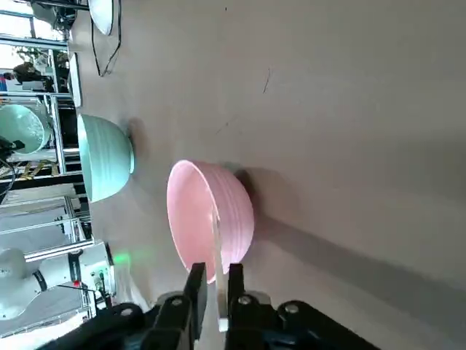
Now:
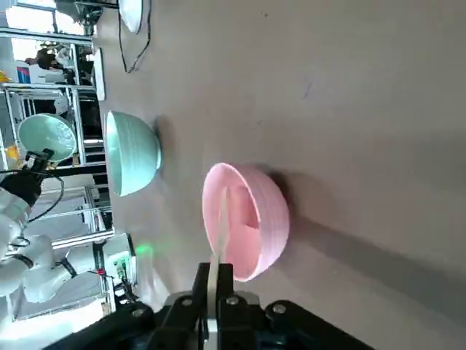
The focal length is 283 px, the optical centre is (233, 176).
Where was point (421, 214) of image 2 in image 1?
[378, 206]
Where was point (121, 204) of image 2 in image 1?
[97, 212]
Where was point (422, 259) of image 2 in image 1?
[382, 253]
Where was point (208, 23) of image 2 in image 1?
[174, 21]
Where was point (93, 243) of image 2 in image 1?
[69, 254]
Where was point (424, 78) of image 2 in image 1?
[376, 64]
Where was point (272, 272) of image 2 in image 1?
hidden
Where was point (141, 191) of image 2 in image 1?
[115, 196]
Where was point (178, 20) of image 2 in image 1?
[147, 20]
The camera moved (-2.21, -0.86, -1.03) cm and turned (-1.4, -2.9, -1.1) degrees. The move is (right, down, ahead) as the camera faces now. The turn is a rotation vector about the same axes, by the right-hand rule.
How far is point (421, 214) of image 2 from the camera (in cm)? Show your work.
In image 1: (378, 206)
Lens distortion: small
Without the rotation = (378, 206) rotated by (1.4, 2.9, 1.1) degrees = (396, 203)
Disparity in x = 396 - 421 = -25 px
Pixels from centre = 396 - 233 = 163 px
Depth = (focal length × move right - pixels from centre × move ahead) / disparity = (283 × (-2.21) - 163 × (-1.03)) / (-25) = (-625.43 - (-167.89)) / (-25) = -457.54 / (-25) = 18.3 cm
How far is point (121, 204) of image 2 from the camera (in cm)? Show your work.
In image 1: (97, 212)
Lens distortion: small
Without the rotation = (97, 212) rotated by (1.4, 2.9, 1.1) degrees = (114, 202)
Disparity in x = 114 - 121 = -7 px, too small to triangulate
Estimated depth ≈ 136.8 cm
